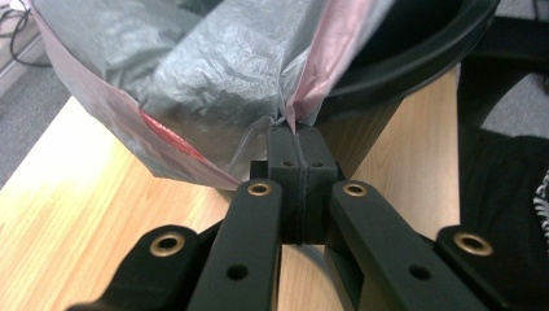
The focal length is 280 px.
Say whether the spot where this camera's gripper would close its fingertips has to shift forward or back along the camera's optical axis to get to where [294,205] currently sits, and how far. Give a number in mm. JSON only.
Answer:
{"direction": "back", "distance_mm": 21}

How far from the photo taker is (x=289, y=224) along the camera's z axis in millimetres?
93

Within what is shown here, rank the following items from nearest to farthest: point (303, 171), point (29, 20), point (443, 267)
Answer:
point (443, 267), point (303, 171), point (29, 20)

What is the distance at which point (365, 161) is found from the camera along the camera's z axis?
0.376 metres

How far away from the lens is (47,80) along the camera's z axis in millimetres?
1359

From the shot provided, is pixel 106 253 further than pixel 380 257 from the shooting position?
Yes

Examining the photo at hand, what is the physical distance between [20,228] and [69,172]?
88 millimetres

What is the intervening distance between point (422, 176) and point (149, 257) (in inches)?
14.78

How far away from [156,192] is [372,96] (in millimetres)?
325

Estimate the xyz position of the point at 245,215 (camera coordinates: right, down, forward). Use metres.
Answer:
(-0.007, 0.015, 0.068)

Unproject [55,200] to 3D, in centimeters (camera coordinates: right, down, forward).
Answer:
(-29.8, 6.2, 37.9)

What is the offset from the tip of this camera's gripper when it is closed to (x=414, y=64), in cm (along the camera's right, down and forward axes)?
(6.1, -5.3, 2.9)

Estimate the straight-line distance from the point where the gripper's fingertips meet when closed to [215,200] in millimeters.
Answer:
272

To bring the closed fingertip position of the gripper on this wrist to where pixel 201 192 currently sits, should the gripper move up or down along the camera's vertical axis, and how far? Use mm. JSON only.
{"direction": "down", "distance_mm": 43}

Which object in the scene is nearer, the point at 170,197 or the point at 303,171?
the point at 303,171

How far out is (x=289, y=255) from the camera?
328mm

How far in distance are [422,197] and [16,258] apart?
0.512 meters

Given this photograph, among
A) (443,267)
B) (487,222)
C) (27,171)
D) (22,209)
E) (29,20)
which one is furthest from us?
(29,20)

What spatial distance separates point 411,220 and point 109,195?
1.286 feet

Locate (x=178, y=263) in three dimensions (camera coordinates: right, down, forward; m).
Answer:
(-0.019, 0.022, 0.056)

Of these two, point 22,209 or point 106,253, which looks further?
point 22,209

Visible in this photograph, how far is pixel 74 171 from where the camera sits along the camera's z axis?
398mm

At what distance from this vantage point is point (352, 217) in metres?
0.068

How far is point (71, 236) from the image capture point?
0.355 m

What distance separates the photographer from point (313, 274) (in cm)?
31.7

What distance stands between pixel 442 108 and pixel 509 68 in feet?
0.433

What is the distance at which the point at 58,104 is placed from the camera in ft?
4.213
